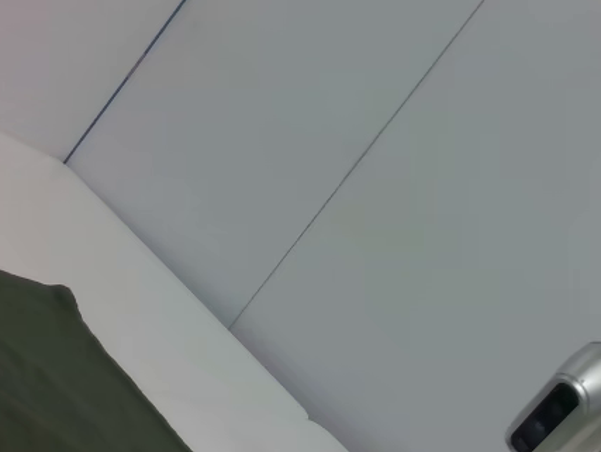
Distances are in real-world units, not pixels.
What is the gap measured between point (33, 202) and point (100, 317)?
9.45 inches

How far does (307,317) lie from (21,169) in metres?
0.394

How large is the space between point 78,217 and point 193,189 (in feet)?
0.599

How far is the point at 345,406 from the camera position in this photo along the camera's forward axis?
101.8cm

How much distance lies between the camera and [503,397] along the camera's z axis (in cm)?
94.4

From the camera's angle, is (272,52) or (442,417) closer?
(442,417)

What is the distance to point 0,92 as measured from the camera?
1.123 meters

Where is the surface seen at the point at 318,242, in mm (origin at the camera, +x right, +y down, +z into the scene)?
(23, 21, 1086)

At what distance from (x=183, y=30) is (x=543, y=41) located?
50.4cm

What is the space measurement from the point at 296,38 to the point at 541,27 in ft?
1.052

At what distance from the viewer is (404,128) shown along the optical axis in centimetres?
107.3

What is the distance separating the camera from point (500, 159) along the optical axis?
1.012 metres

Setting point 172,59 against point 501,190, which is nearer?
point 501,190

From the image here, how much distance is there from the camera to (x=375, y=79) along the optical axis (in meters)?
1.103

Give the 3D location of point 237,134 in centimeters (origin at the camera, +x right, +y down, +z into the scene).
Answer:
(-8.6, -12.4, 116.8)

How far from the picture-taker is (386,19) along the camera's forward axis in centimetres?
111.3

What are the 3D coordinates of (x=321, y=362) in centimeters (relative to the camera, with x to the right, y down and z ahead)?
(2.6, 16.8, 104.4)

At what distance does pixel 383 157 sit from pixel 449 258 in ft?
0.522

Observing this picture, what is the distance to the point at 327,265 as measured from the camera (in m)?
1.074

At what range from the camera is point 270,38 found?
1.178 metres
